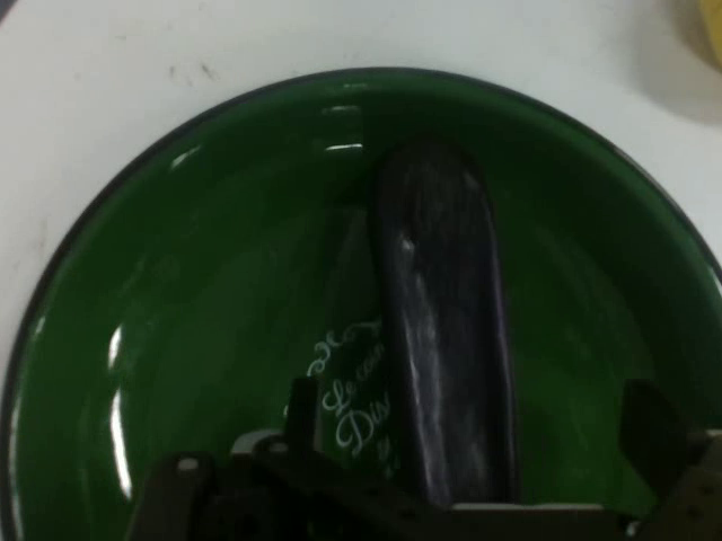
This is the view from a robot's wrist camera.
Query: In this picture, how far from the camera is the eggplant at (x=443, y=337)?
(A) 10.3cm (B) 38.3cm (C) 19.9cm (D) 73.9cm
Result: (C)
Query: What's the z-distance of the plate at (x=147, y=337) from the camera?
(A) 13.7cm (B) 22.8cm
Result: (B)
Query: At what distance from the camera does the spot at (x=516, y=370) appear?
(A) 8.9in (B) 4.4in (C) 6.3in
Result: (A)
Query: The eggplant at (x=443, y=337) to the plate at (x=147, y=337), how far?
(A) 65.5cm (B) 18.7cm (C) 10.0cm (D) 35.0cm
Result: (C)
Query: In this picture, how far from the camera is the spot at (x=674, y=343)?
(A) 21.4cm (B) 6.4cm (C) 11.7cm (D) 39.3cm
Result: (A)
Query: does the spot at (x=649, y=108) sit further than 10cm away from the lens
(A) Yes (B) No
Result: (A)
